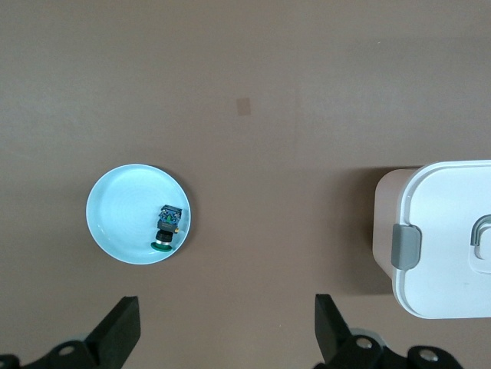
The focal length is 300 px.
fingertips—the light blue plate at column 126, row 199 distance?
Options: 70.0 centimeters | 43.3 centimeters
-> 43.3 centimeters
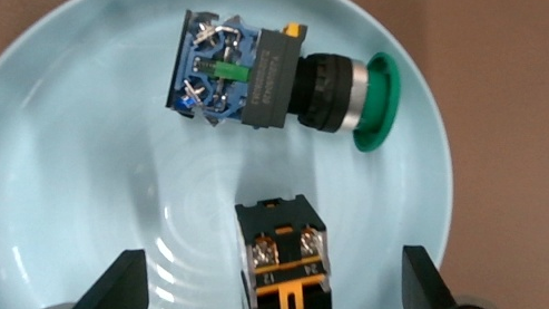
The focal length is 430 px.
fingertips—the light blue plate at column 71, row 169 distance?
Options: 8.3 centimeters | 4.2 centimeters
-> 8.3 centimeters
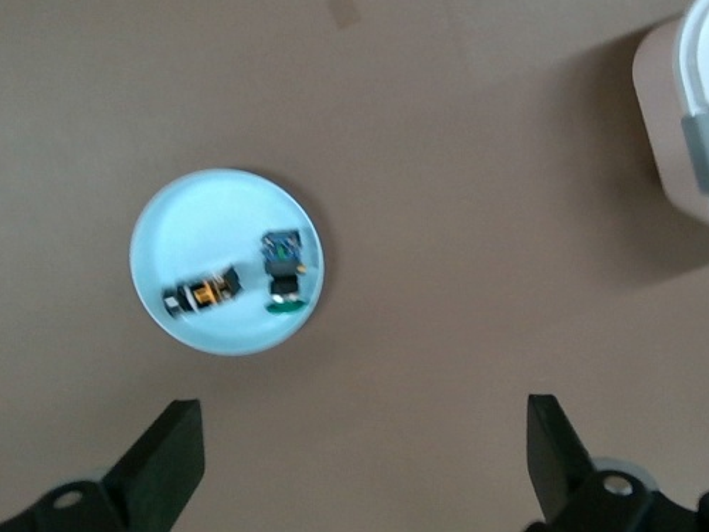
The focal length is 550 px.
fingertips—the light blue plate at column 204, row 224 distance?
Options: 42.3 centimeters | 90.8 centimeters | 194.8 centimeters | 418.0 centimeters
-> 42.3 centimeters
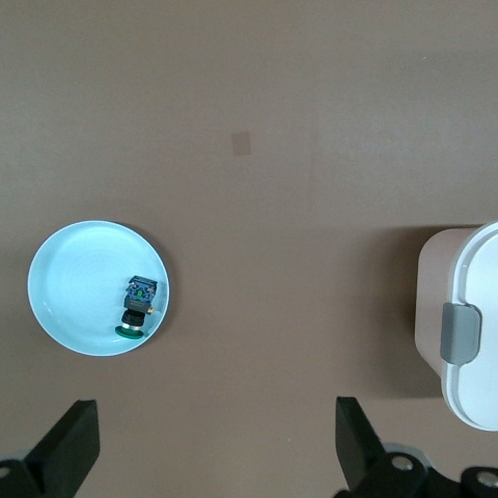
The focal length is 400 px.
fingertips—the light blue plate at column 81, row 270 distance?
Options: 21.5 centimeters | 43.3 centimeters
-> 43.3 centimeters
